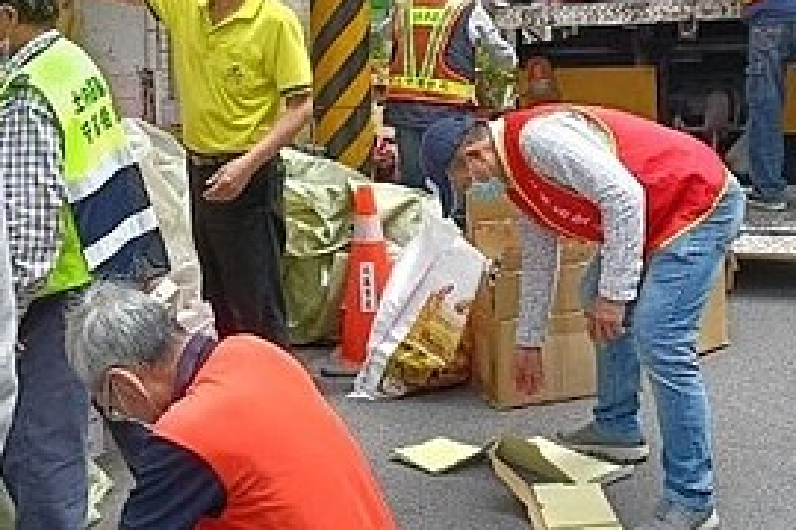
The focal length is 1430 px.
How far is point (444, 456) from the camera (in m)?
4.57
